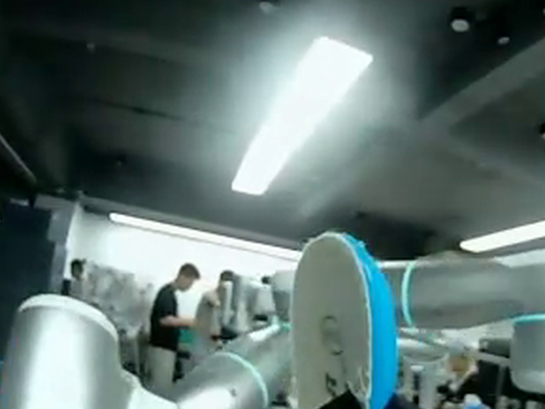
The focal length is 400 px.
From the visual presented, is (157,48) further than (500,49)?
Yes

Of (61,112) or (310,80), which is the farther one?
(61,112)

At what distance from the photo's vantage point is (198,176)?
5.517m

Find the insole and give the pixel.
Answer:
(381,328)

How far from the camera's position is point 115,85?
150.97 inches

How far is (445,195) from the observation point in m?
4.461

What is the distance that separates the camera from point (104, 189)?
19.430ft

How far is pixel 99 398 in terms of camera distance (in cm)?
23.7

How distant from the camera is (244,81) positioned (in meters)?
3.447

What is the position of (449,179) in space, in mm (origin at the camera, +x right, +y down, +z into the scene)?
(1951, -306, 4131)

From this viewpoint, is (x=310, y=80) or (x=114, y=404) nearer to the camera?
(x=114, y=404)

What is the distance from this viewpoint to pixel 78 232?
230.22 inches

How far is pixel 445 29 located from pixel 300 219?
391.2cm

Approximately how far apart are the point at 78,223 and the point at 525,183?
20.494ft

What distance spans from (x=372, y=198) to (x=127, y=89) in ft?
10.693

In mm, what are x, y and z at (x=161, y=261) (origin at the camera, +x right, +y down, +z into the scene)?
(-1737, 814, 5953)

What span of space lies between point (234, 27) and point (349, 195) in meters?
2.875

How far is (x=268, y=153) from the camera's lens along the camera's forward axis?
9.274ft
